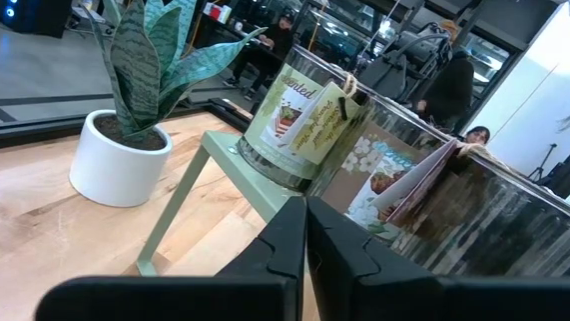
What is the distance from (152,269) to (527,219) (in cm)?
29.1

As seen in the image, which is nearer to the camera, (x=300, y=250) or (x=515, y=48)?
(x=300, y=250)

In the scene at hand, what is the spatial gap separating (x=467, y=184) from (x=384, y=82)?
38.7 centimetres

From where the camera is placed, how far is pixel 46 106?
6.182 ft

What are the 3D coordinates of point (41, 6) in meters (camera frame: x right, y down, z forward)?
(-2.017, -1.273, 2.580)

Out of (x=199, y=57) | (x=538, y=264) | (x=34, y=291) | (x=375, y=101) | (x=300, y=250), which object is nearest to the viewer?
(x=300, y=250)

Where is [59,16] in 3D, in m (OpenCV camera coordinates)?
(-1.991, -1.269, 2.756)

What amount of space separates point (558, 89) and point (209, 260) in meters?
4.30

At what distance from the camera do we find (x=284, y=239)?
7.4 centimetres

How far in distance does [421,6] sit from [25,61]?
145.54 inches

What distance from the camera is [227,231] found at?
404 mm

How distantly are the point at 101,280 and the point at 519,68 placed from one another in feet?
14.47

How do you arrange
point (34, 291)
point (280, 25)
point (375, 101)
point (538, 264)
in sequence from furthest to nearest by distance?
point (280, 25) → point (34, 291) → point (375, 101) → point (538, 264)

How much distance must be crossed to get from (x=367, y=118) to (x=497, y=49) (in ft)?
13.84

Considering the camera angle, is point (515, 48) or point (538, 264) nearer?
point (538, 264)

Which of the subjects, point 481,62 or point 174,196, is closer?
point 174,196

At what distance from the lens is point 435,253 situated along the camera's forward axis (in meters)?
0.17

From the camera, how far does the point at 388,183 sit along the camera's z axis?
18.0 centimetres

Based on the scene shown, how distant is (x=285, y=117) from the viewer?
0.725ft

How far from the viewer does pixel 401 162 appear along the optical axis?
17.7cm

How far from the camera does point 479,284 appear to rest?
0.04 m

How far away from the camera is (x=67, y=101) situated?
2.05m

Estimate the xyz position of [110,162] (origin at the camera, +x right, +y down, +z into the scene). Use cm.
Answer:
(-17.9, 0.2, 32.5)
